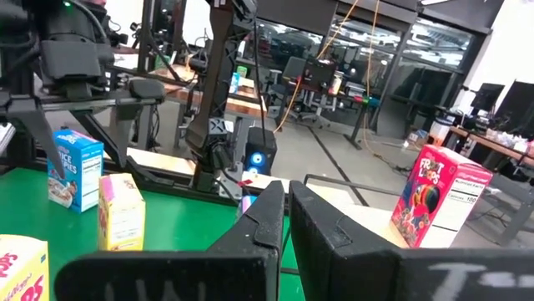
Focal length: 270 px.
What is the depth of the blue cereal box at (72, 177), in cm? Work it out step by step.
True size ≈ 12.7 cm
Edge pixels: (68, 207), (80, 134)
Size in the image = √((80 - 68)² + (207 - 134)²) = 74 px
Distance = focal length · true size / size in the image = 270 · 12.7 / 74 = 46.3 cm
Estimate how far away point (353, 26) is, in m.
4.045
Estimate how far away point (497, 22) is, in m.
3.957
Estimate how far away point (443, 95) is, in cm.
449.4
